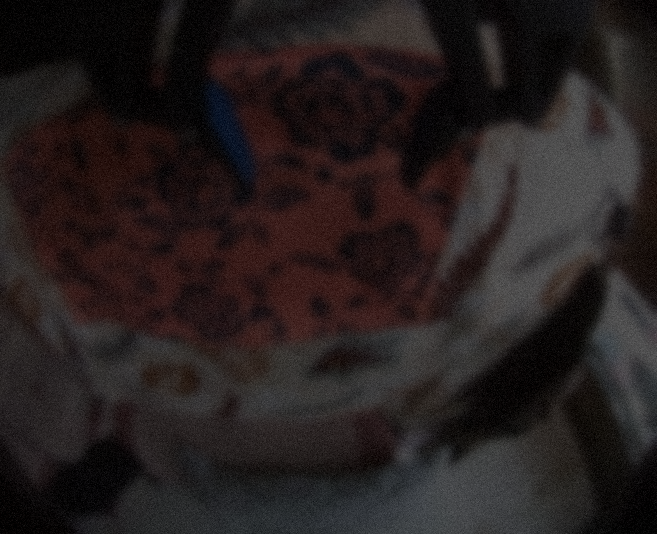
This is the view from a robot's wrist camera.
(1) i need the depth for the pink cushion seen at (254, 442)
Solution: ~45.2 centimeters
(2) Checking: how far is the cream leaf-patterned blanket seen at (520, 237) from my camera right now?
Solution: ~22.8 centimeters
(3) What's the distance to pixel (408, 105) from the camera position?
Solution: ~12.7 centimeters
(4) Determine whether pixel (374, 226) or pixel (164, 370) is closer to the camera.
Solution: Pixel (374, 226)
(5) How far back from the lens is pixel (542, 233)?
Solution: ~23.2 centimeters
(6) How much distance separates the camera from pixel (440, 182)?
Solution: ~16.0 centimeters
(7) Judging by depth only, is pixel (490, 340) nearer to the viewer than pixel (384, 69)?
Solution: No
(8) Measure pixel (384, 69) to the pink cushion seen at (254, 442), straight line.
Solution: ~68.4 centimeters
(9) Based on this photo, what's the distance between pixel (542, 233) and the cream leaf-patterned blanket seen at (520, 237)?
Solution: ~4.6 centimeters
